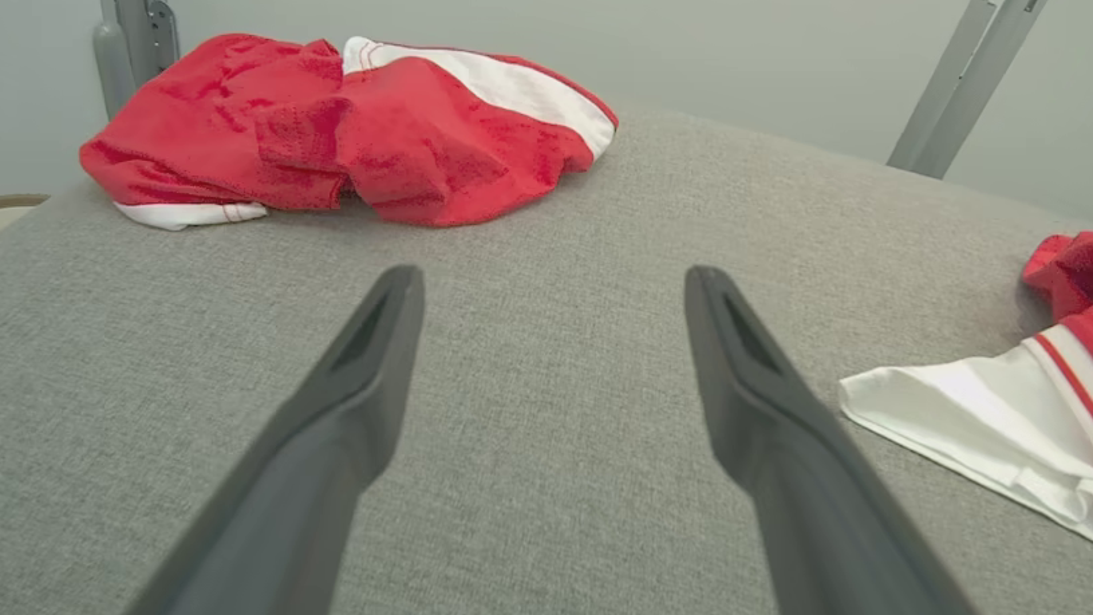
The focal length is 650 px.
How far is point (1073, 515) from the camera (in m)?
0.233
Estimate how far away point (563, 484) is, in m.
0.220
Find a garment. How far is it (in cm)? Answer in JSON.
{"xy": [273, 126], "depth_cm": 27.9}
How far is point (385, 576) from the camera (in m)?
0.192
